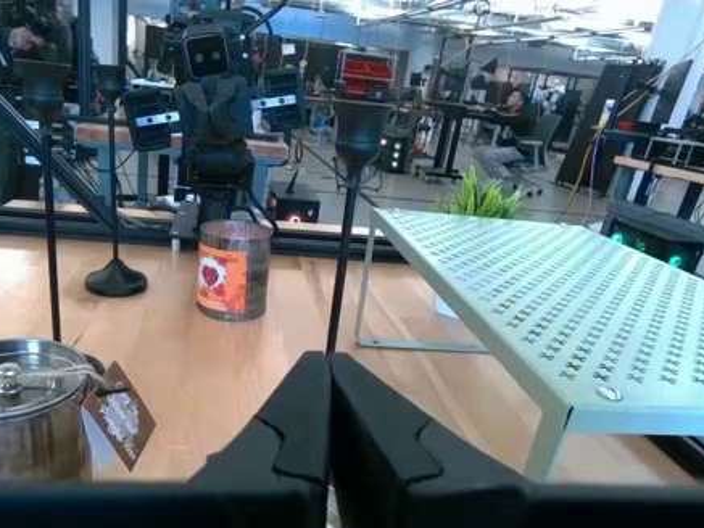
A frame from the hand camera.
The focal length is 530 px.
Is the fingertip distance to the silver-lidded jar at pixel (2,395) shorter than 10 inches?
Yes.
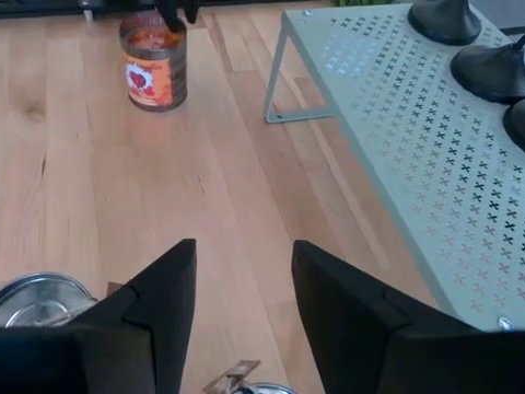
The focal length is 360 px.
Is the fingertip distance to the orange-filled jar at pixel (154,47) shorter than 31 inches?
Yes.
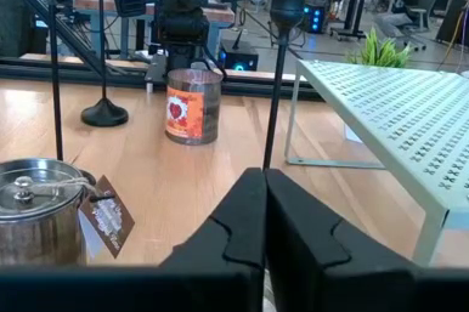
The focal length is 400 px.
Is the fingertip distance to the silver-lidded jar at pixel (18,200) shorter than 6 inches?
No.
